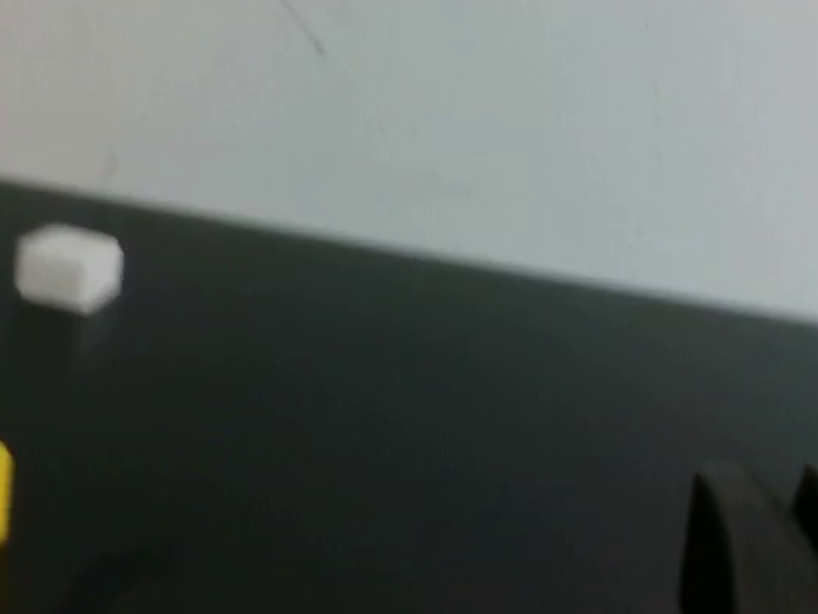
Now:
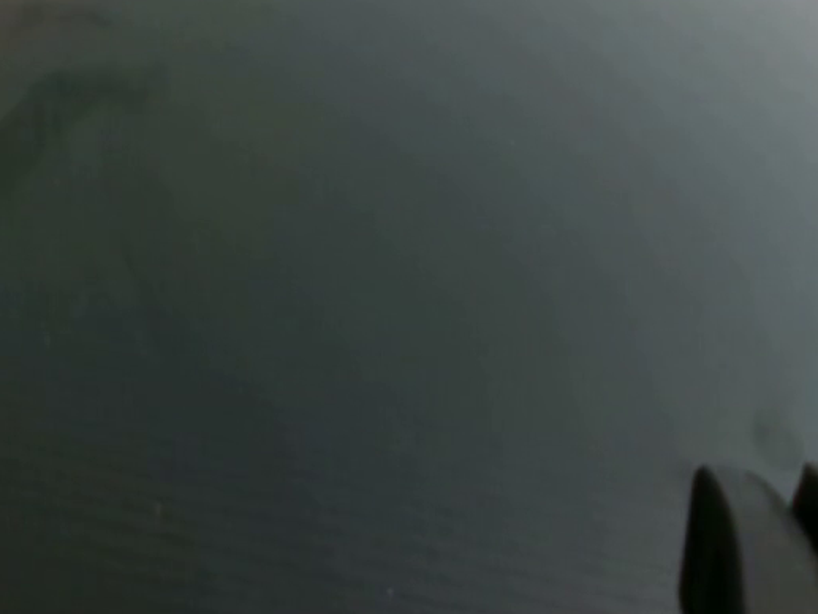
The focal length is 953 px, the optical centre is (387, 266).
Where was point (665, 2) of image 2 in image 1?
[626, 357]
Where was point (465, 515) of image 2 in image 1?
out of view
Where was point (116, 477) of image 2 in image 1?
out of view
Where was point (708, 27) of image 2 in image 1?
[669, 374]
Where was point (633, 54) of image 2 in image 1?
[603, 420]
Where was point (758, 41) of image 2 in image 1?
[719, 377]
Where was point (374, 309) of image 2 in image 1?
out of view
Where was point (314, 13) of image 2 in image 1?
[313, 453]
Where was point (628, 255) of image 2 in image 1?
out of view
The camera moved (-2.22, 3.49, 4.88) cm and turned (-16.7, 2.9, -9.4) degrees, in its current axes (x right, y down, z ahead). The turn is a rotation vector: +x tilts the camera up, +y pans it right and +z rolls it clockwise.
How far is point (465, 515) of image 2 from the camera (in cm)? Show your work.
Match in image 1: out of view, so can't triangulate
Depth by eye ≈ 16.8 cm
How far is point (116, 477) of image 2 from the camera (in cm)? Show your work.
Match in image 1: out of view, so can't triangulate
Depth by eye ≈ 14.9 cm
